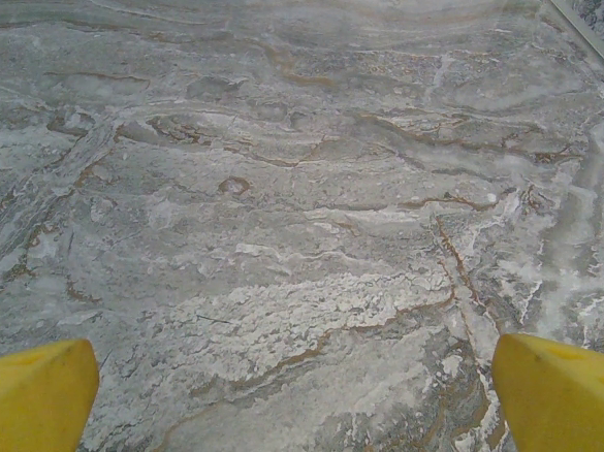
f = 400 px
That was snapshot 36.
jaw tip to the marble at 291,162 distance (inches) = 5.1
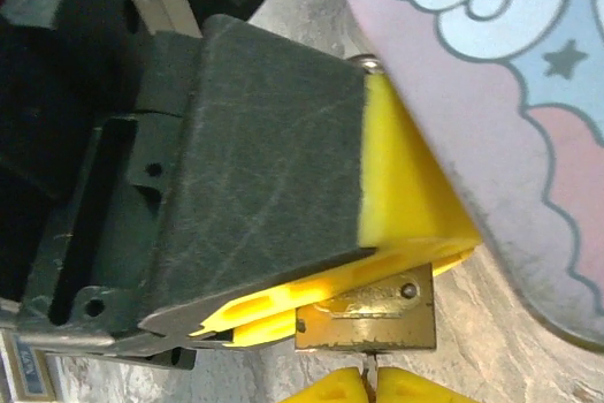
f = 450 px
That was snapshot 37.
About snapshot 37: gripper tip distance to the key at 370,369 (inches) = 0.3
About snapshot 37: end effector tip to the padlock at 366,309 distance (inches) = 0.8
